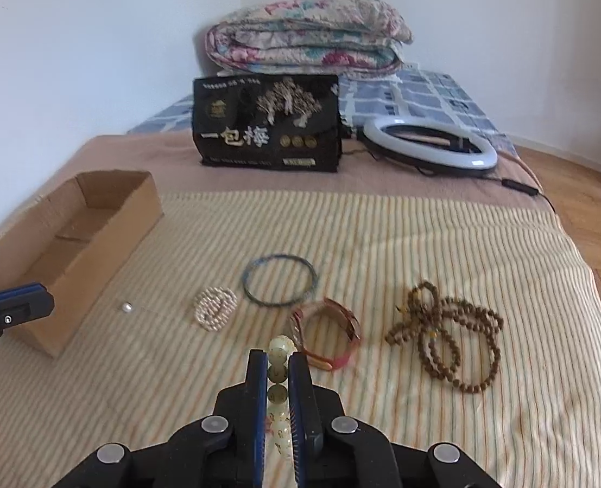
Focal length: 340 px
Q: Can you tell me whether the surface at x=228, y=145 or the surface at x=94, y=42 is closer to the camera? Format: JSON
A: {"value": "surface at x=228, y=145"}
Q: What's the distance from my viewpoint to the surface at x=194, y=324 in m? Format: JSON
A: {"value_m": 0.285}
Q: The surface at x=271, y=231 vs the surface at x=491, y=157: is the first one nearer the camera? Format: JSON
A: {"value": true}
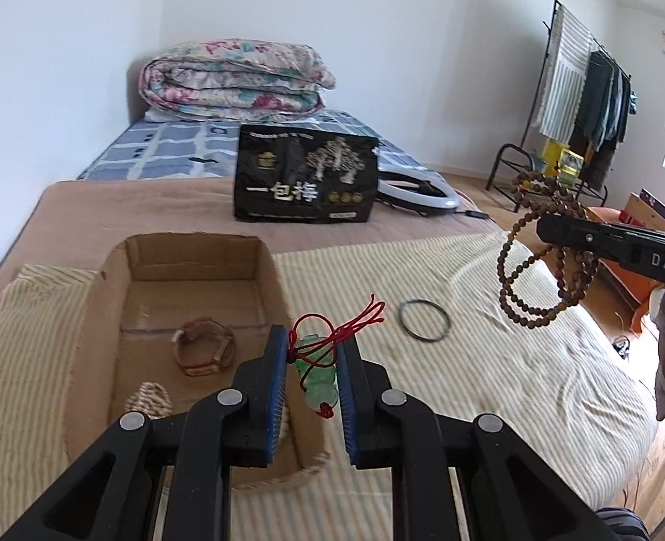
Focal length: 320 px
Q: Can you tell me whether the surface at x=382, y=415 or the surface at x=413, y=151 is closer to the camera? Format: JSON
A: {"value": "surface at x=382, y=415"}
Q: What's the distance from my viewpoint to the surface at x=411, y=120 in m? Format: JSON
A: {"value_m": 1.779}
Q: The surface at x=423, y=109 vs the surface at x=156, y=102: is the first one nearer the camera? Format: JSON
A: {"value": false}
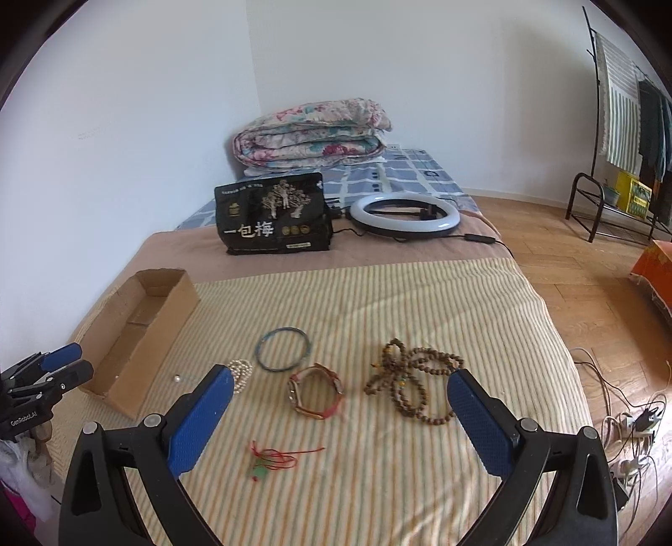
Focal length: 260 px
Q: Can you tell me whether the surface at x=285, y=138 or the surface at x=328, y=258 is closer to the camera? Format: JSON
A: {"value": "surface at x=328, y=258"}
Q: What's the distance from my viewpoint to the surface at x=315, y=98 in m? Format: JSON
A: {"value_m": 1.257}
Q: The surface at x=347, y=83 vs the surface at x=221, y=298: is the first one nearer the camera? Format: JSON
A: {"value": false}
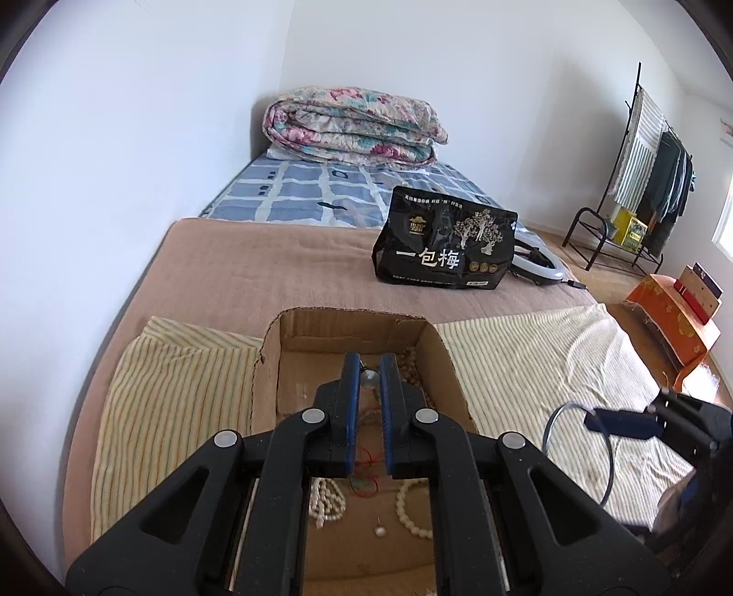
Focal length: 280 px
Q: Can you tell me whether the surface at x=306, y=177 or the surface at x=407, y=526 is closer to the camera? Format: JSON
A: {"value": "surface at x=407, y=526"}
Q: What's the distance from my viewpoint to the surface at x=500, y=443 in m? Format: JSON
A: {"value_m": 0.063}
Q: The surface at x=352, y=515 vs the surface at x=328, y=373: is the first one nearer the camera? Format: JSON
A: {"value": true}
